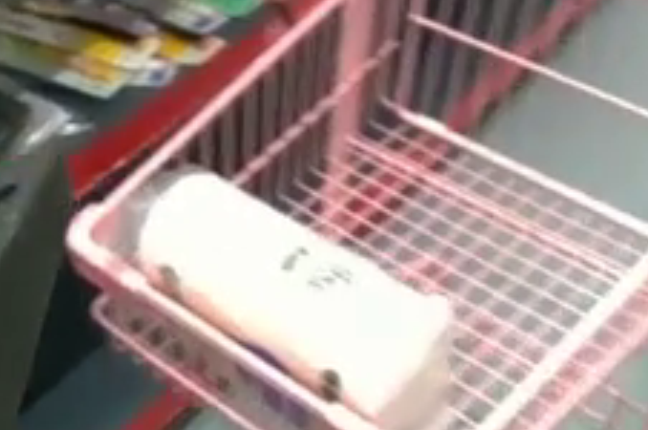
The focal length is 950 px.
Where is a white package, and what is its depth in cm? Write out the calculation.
Location: (296, 293)
Endpoints: (143, 206), (443, 381)
Apparent size = sqrt((443 - 143)^2 + (381 - 206)^2) = 347 px
True size ≈ 21.4 cm
Distance = focal length * true size / apparent size = 950 * 21.4 / 347 = 58.6 cm
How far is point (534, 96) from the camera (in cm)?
174.5
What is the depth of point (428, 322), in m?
0.52
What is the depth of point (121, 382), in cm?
124.4
